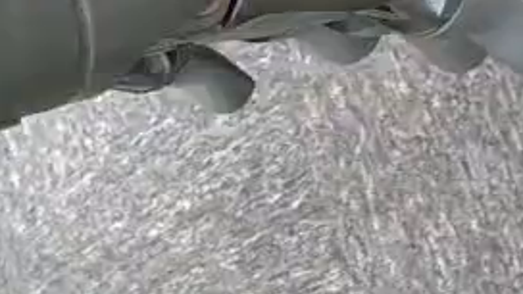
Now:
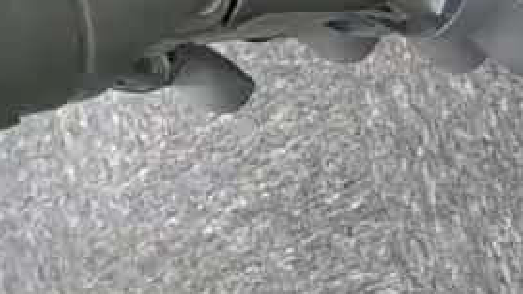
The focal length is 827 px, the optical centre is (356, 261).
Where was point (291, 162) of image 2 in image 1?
[232, 164]
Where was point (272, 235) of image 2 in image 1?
[215, 236]
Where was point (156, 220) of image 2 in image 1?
[102, 224]
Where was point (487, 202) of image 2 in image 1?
[422, 198]
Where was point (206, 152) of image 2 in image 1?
[150, 156]
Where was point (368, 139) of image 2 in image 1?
[307, 139]
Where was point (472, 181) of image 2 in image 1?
[407, 177]
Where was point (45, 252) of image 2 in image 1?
out of view
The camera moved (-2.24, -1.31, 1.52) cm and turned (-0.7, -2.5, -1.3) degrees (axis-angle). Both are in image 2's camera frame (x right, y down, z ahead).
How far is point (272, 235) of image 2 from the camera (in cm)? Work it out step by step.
In image 1: (215, 236)
Lens distortion: small
With the camera's turn undone = (215, 236) rotated by (0.7, 2.5, 1.3) degrees = (253, 223)
Parallax in x = 253 - 272 = -19 px
Pixels from centre = 253 - 356 = -103 px
Depth = (focal length * move right - pixels from centre * move ahead) / parallax = (827 * (-2.24) - (-103) * 1.52) / (-19) = (-1852.48 - (-156.56)) / (-19) = -1695.92 / (-19) = 89.3 cm
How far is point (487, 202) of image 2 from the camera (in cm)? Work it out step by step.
In image 1: (422, 198)
Lens distortion: small
With the camera's turn undone = (422, 198) rotated by (0.7, 2.5, 1.3) degrees = (460, 189)
Parallax in x = 460 - 487 = -27 px
Pixels from centre = 460 - 356 = 104 px
Depth = (focal length * move right - pixels from centre * move ahead) / parallax = (827 * (-2.24) - 104 * 1.52) / (-27) = (-1852.48 - 158.08) / (-27) = -2010.56 / (-27) = 74.5 cm
